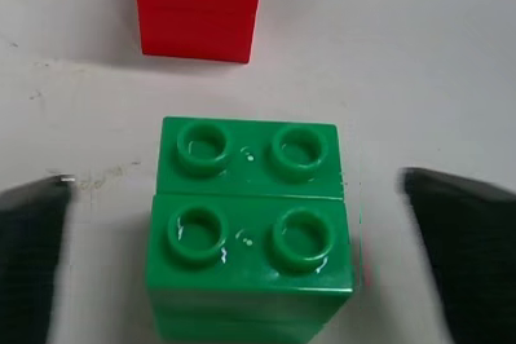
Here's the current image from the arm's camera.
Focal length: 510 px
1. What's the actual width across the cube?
Approx. 32 mm
